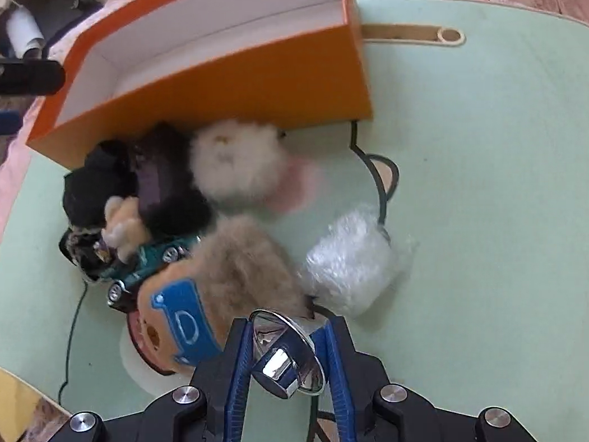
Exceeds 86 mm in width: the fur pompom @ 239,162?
nope

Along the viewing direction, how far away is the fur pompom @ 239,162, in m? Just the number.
0.179

